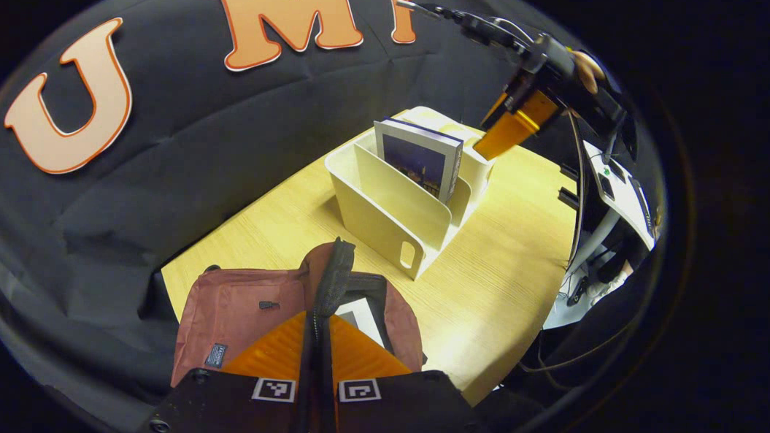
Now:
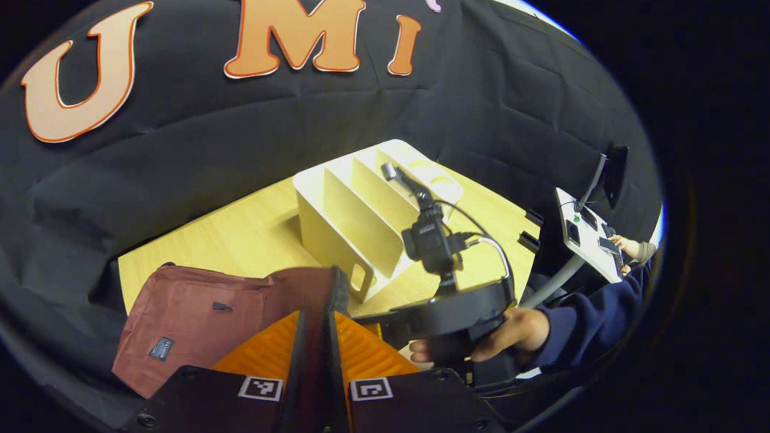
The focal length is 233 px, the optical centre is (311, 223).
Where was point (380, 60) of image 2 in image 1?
[382, 31]
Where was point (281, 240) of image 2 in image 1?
[321, 225]
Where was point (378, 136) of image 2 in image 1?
[399, 106]
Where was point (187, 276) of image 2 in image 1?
[231, 278]
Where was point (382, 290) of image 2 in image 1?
[432, 265]
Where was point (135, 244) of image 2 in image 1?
[175, 253]
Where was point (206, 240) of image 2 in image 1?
[245, 237]
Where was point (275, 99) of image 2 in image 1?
[286, 84]
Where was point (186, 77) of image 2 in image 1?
[187, 79]
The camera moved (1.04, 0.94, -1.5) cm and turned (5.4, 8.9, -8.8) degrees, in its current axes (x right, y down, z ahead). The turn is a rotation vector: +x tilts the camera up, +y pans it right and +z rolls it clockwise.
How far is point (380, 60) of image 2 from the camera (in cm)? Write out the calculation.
Same point in image 1: (382, 31)
Lens distortion: too large to triangulate
Depth by eye ≈ 52.5 cm
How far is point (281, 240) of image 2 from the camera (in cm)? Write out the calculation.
Same point in image 1: (321, 225)
Lens distortion: small
Corrected for the turn = (321, 225) rotated by (-5.4, -8.9, 8.8) degrees = (283, 246)
Disparity in y = 246 − 240 = 6 px, too small to triangulate
Depth by eye ≈ 56.5 cm
